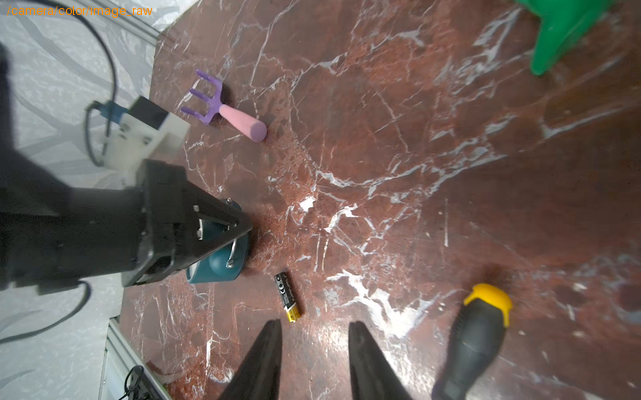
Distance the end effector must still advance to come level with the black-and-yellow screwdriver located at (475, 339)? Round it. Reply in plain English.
Something like 3 cm.
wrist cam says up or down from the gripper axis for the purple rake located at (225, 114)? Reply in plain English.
The gripper should go up.
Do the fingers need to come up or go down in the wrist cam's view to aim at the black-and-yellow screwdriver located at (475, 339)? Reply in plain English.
Down, in the image.
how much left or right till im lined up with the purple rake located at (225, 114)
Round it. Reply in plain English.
13 cm left or so.
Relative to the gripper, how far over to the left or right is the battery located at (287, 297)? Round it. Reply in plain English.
Something like 3 cm left.
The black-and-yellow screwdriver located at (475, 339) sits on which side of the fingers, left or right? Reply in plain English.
Should be right.
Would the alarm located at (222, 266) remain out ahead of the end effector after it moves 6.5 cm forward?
yes
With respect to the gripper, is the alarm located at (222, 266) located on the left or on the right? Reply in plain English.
Should be left.
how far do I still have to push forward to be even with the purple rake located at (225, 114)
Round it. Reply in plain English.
29 cm ahead.
